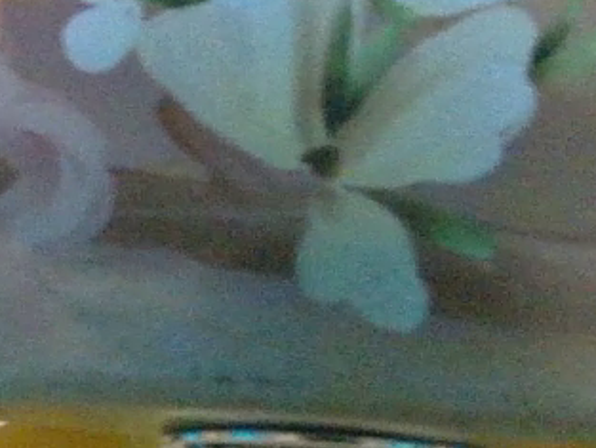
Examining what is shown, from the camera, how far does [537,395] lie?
0.187 feet

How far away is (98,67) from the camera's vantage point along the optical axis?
5.3 cm

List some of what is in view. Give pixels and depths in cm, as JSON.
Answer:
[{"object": "pink illustrated tin", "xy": [299, 63], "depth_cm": 5.3}]

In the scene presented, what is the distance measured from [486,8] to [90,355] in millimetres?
37

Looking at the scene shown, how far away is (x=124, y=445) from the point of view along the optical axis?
0.265 ft

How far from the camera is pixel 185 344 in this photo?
0.05m

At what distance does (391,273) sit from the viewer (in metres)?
0.05

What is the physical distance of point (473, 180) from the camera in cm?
5.3

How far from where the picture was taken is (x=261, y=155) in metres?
0.05

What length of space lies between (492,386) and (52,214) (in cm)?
3.4

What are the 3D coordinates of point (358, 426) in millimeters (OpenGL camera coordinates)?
(4, -14, -55)

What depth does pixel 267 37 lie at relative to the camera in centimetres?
5.3

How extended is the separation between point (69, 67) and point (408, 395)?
0.03 metres

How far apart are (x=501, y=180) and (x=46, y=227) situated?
1.27 inches

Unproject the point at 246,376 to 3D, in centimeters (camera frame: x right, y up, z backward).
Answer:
(-0.4, -1.0, -5.1)
